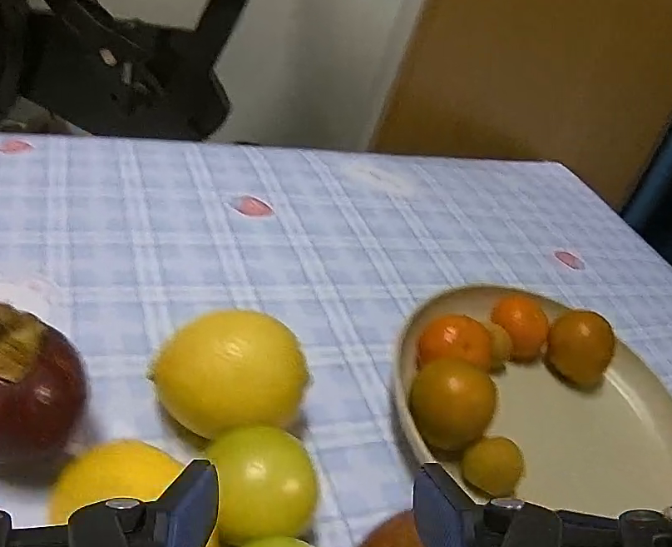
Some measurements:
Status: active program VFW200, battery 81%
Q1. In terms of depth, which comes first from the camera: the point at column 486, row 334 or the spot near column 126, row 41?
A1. Pretty sure it's the point at column 486, row 334.

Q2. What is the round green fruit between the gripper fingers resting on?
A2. It is resting on the checked tablecloth.

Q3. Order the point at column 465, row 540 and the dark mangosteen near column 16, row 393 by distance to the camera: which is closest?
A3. The point at column 465, row 540 is closest.

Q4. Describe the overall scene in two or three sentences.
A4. A table with a pale blue and white checked cloth holds an assortment of fruit, some loose and some in a shallow beige dish. Dark gripper fingers reach in from the bottom edge. Behind the table are a dark object, a pale wall and a brown panel.

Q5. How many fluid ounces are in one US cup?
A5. 8 fluid ounces

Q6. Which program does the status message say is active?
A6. VFW200

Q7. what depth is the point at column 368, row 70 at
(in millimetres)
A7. About 1286 millimeters from the camera.

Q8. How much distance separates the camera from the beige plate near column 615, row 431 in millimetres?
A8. Close to 331 millimeters.

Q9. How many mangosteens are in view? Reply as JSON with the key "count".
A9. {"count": 1}

